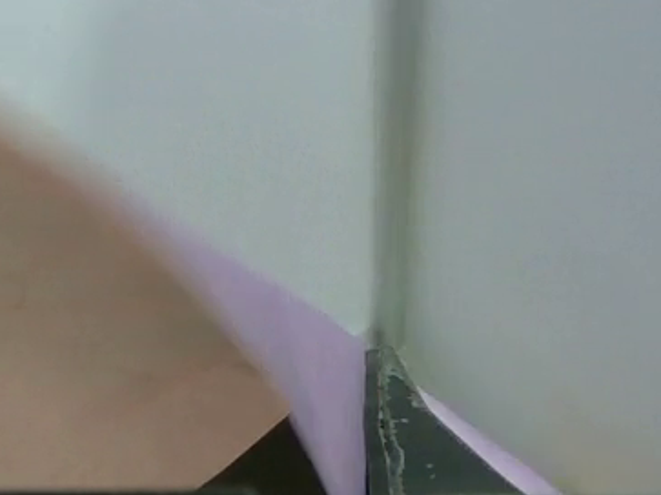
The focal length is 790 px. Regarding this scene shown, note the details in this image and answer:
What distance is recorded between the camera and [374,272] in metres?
0.839

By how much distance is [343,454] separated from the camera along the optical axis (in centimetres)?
9.0

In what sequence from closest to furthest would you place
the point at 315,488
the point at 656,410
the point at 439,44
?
the point at 315,488, the point at 656,410, the point at 439,44

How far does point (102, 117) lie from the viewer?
1.949 feet

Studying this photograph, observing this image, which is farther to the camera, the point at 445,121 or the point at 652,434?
the point at 445,121

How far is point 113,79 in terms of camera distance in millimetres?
581

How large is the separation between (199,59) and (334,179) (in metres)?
0.186

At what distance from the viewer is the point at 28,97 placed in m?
0.559

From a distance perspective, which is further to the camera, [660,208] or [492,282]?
[492,282]

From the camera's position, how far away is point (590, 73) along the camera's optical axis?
1.606 feet

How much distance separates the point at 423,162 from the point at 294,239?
5.74 inches

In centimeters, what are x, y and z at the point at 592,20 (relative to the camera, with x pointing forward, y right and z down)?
(47.4, 16.0, -13.8)

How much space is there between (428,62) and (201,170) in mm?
209

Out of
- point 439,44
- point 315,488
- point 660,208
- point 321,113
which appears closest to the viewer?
point 315,488

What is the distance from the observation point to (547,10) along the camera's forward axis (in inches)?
19.94

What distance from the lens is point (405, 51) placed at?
26.33 inches

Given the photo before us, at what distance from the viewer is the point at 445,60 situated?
0.632 m

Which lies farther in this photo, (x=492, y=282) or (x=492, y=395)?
(x=492, y=395)

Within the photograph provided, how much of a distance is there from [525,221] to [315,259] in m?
0.252

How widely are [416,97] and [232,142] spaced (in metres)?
0.165

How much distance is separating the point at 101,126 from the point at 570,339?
0.390 m

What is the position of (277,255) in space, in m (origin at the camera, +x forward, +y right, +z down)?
(0.763, -0.050, 0.008)

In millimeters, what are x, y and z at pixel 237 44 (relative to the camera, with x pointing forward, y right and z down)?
(608, -70, -155)
